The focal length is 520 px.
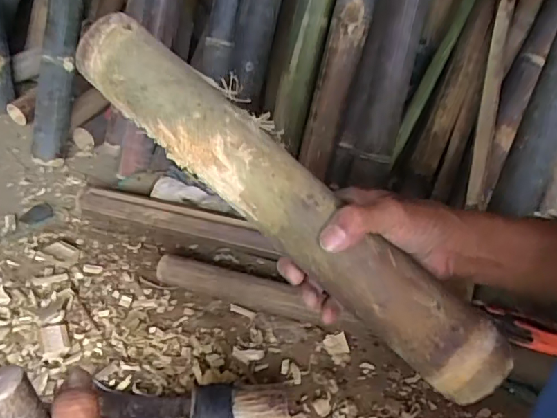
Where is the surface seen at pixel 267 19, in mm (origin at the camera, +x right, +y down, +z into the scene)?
(-19, -309, 861)

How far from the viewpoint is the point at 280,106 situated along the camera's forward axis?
36.41 inches

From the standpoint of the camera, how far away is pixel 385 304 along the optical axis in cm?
38.3

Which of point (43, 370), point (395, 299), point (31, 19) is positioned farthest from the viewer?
point (31, 19)

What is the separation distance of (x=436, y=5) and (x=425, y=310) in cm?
83.3

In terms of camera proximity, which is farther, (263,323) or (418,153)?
(418,153)

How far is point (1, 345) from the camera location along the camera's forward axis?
63.4cm

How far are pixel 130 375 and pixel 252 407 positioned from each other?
15.8 cm

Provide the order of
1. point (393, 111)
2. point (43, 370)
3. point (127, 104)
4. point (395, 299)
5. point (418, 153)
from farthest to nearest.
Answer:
point (418, 153) > point (393, 111) > point (43, 370) > point (127, 104) > point (395, 299)

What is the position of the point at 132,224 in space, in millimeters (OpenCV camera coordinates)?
(-241, 26, 840)

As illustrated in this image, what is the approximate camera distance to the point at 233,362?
26.23 inches

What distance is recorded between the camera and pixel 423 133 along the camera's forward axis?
0.982 meters

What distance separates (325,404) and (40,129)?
708 millimetres

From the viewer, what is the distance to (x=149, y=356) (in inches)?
25.85

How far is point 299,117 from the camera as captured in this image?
96.4cm

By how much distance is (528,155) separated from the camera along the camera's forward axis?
0.744 m

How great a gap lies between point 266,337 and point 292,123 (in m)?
0.420

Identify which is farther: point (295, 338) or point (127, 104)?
point (295, 338)

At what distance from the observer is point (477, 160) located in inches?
38.06

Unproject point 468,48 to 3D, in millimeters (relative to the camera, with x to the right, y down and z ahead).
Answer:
(353, -299, 1008)

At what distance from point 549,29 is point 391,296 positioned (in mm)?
864

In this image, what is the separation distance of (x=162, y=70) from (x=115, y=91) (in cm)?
4.4
